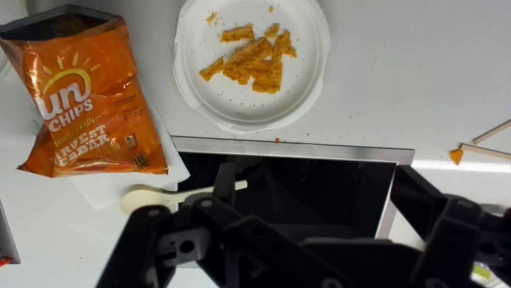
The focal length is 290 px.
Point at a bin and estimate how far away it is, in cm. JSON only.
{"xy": [295, 149], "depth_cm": 32.9}
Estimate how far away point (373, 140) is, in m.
0.330
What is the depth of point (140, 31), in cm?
27.3
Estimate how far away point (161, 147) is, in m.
0.314
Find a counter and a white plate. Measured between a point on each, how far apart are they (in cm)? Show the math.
Counter: at (399, 72), depth ≈ 30.1 cm
White plate: at (301, 82), depth ≈ 29.5 cm
Difference in the image plane ≈ 10.2 cm
Depth difference = 30.1 - 29.5 = 0.6 cm
Straight-line distance = √(difference in the image plane² + depth difference²) = √(10.2² + 0.6²) = 10.2 cm
